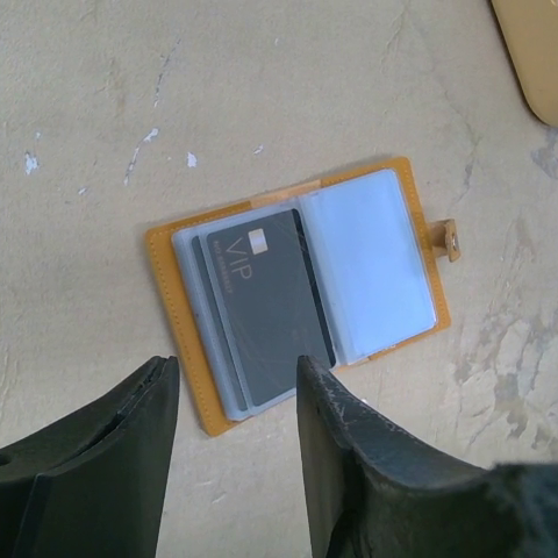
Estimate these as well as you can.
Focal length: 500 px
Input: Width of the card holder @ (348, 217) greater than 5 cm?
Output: Yes.
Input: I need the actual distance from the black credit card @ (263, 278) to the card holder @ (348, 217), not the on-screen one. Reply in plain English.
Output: approx 6.1 cm
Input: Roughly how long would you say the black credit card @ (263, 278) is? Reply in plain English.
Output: That's around 8.4 cm.
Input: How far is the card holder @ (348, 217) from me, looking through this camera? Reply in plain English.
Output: It's 26.5 cm away.
